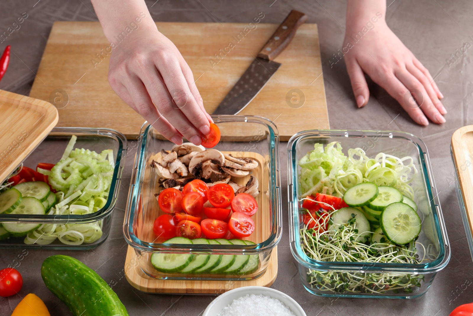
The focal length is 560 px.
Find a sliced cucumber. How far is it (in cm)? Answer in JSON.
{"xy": [347, 216], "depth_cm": 55.6}
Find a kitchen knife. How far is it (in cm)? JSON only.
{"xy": [261, 67], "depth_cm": 75.6}
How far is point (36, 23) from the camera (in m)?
0.844
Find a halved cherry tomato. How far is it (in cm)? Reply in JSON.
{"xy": [318, 219], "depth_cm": 56.3}
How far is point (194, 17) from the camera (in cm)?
85.7
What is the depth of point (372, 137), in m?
0.624
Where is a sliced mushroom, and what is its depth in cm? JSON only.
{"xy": [204, 158], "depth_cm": 60.9}
